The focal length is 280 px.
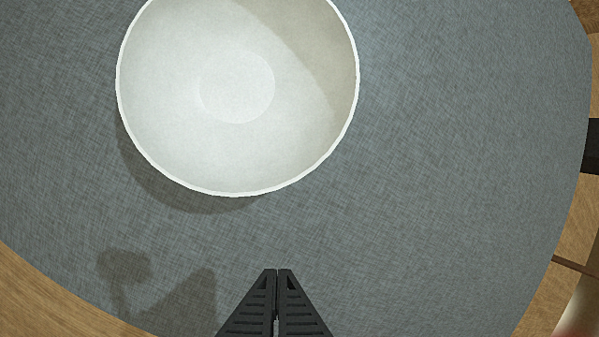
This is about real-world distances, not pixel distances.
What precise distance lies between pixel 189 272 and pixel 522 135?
53.2 cm

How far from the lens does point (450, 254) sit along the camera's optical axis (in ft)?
1.12

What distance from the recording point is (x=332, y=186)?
0.29 metres

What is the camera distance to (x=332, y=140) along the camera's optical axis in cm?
20.4

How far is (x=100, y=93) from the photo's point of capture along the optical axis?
21.9cm

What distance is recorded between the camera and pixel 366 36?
27.6cm

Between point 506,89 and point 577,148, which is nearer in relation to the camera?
point 506,89

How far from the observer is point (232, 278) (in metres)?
0.27

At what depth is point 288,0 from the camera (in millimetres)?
207

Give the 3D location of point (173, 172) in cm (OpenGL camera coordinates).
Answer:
(-8.9, -0.3, -18.2)

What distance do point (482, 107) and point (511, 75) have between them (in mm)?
109

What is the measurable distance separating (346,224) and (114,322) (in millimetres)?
1257

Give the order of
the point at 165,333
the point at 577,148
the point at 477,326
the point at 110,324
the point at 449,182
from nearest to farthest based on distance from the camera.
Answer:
the point at 165,333, the point at 449,182, the point at 477,326, the point at 577,148, the point at 110,324

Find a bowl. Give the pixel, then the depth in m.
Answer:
(237, 90), 0.249 m

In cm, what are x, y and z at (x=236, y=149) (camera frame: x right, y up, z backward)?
(-5.7, 1.7, -24.3)

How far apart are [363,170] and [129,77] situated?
0.24m

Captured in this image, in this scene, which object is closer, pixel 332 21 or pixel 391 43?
pixel 332 21

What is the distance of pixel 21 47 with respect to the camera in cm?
18.1
